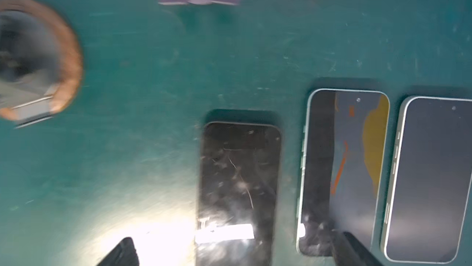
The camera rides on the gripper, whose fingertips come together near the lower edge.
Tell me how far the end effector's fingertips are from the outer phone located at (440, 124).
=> approximately 9.1 inches
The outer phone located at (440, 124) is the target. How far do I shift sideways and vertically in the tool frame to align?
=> right 7.5 inches / down 1.0 inches
